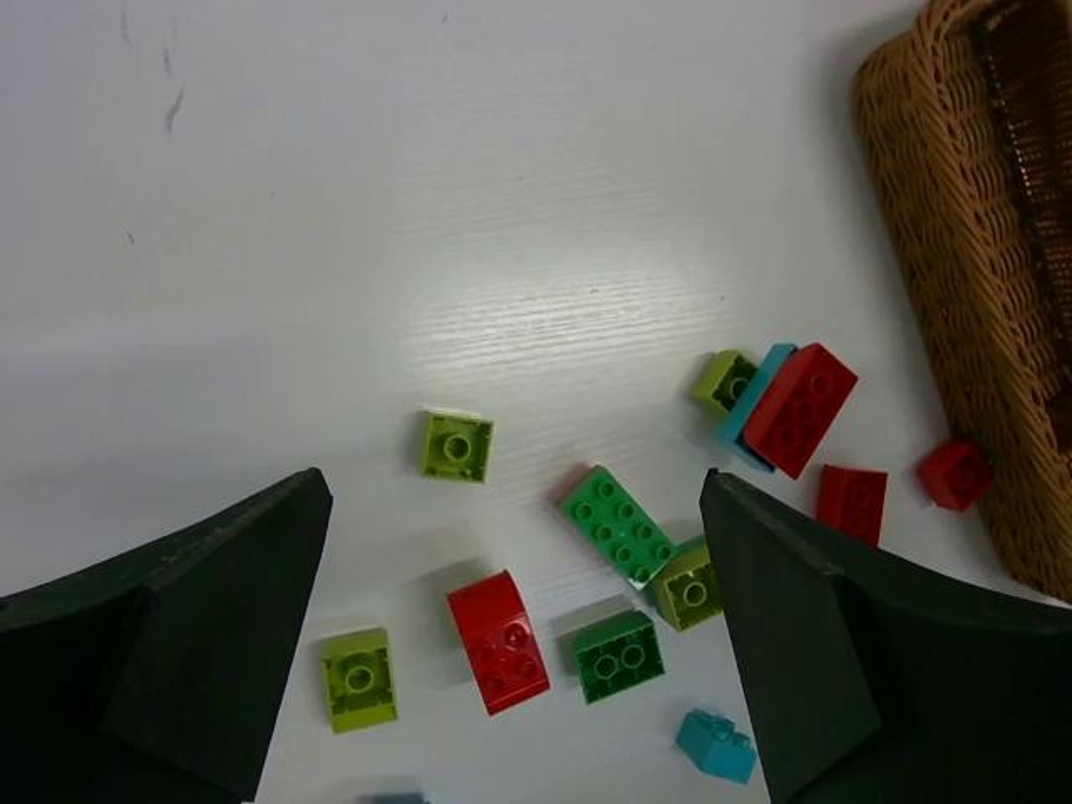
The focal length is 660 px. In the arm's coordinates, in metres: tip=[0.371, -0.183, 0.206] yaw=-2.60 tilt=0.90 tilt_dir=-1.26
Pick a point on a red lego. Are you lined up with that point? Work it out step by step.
Red lego: pixel (489, 610)
Spot straight below the gripper: (427, 441)
Offset right in the picture ≈ 0.025 m
Offset up in the picture ≈ -0.077 m
Picture right, in the arm's axes = (cos(yaw), sin(yaw)) = (cos(-2.60), sin(-2.60)) = (-0.857, -0.516)
Picture up, in the arm's axes = (-sin(yaw), cos(yaw)) = (0.516, -0.857)
Move = offset right * picture right + offset up * picture up = 0.025 * (-0.857, -0.516) + (-0.077) * (0.516, -0.857) = (-0.061, 0.053) m
New position = tip + move = (0.371, -0.183) + (-0.061, 0.053) = (0.310, -0.130) m
Distance to move = sqrt((-0.061)^2 + 0.053^2) = 0.081 m
Lined up (within 0.02 m)? 0.081 >= 0.02, so no
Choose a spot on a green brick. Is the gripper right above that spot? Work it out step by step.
Green brick: pixel (615, 649)
Spot straight below the gripper: (427, 441)
Offset right in the picture ≈ 0.102 m
Offset up in the picture ≈ -0.116 m
Picture right, in the arm's axes = (cos(yaw), sin(yaw)) = (cos(-2.60), sin(-2.60)) = (-0.857, -0.516)
Picture up, in the arm's axes = (-sin(yaw), cos(yaw)) = (0.516, -0.857)
Move = offset right * picture right + offset up * picture up = 0.102 * (-0.857, -0.516) + (-0.116) * (0.516, -0.857) = (-0.147, 0.047) m
New position = tip + move = (0.371, -0.183) + (-0.147, 0.047) = (0.224, -0.136) m
Distance to move = sqrt((-0.147)^2 + 0.047^2) = 0.154 m
Lined up (within 0.02 m)? 0.154 >= 0.02, so no
